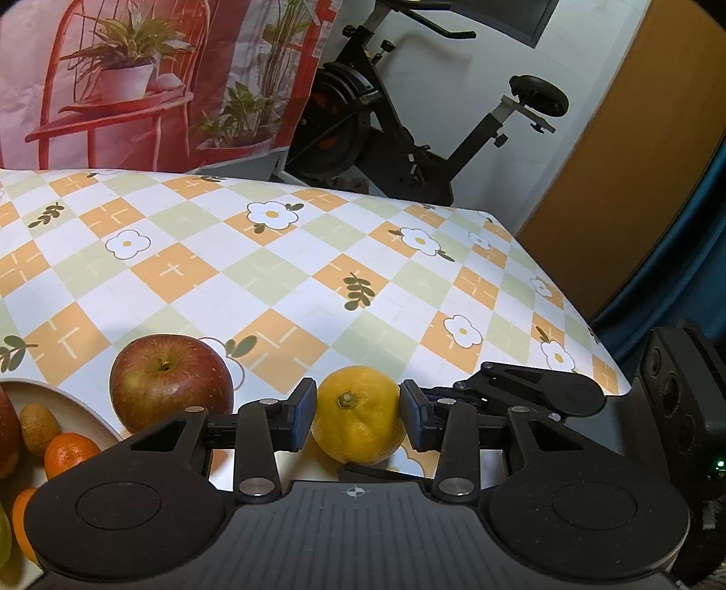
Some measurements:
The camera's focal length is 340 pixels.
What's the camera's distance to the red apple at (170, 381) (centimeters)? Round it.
13cm.

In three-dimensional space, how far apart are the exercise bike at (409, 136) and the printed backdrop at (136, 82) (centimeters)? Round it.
About 78cm apart.

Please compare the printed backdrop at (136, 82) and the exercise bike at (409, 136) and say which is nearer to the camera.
The nearer one is the printed backdrop.

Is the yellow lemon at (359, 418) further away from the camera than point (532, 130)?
No

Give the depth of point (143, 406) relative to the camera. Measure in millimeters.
It's about 121mm away.

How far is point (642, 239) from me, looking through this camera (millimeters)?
Looks like 603mm.

